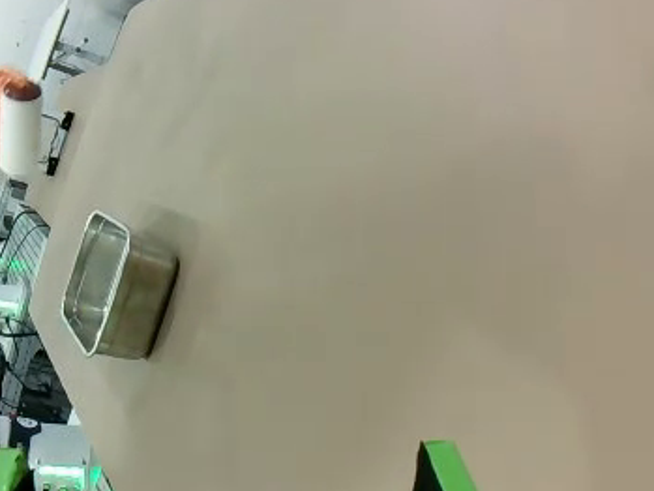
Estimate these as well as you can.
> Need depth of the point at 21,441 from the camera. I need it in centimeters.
About 99.1 cm
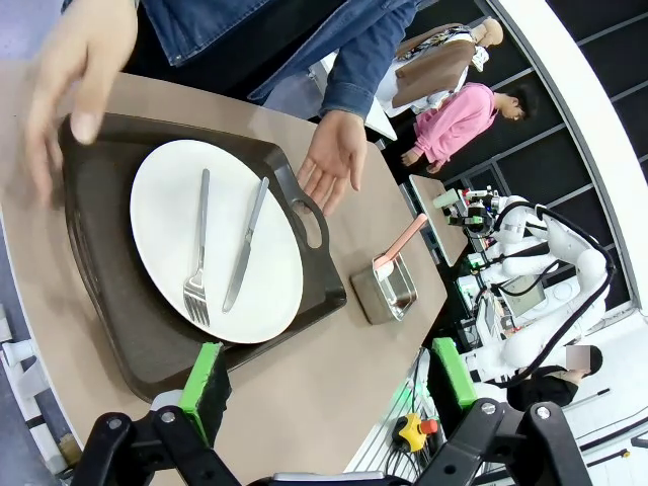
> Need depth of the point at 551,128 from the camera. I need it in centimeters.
About 368.7 cm
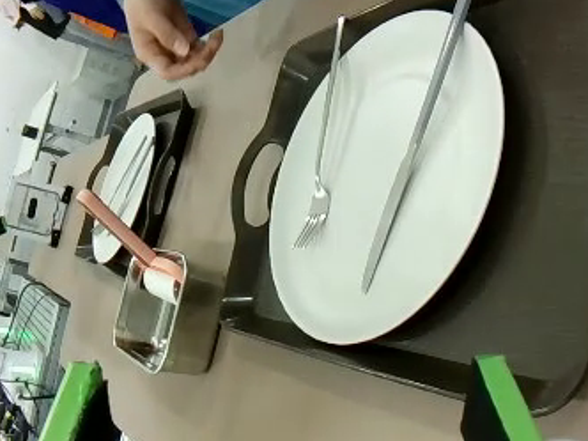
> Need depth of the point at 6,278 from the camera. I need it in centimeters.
About 419.0 cm
